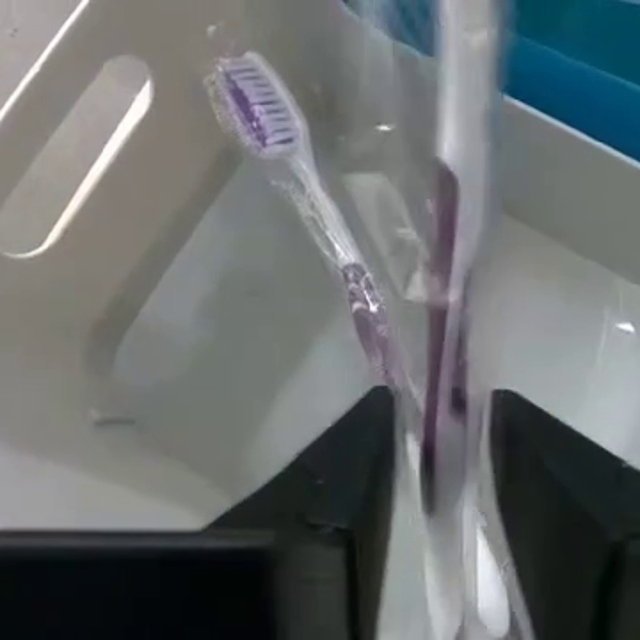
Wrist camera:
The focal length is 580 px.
Hooking the white bin seen at (171, 313) and towing it leftward across the picture would take it which way, toward the centre or away from the centre?
A) toward the centre
B) away from the centre
B) away from the centre
To centre the white bin seen at (171, 313) in the photo, should the white bin seen at (171, 313) be slid left or right, as seen from the camera?
A) right
B) left
A) right
